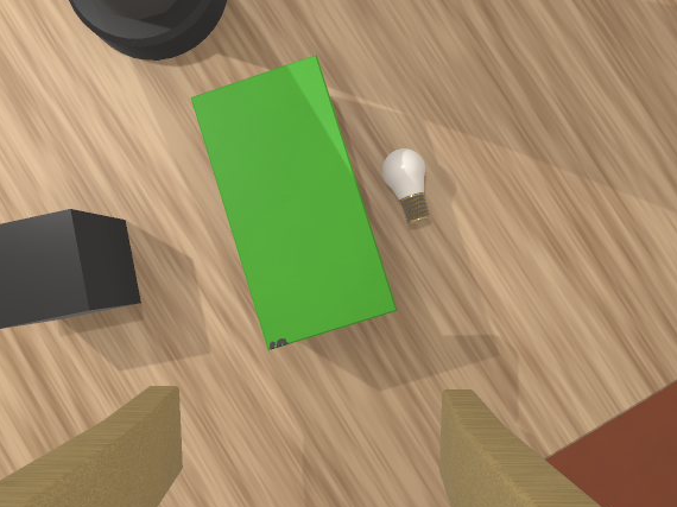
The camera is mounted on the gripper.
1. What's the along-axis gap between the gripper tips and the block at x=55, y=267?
11.6 cm
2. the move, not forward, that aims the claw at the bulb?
Right 3.9 cm; up 6.4 cm
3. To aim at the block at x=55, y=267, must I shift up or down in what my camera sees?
Up
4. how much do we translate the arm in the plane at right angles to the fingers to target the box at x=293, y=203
Left 1.8 cm; up 5.4 cm
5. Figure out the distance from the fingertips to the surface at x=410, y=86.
21.5 cm
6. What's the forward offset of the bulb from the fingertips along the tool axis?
14.5 cm
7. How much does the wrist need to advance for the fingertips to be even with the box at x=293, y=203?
11.4 cm
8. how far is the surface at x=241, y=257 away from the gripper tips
12.3 cm
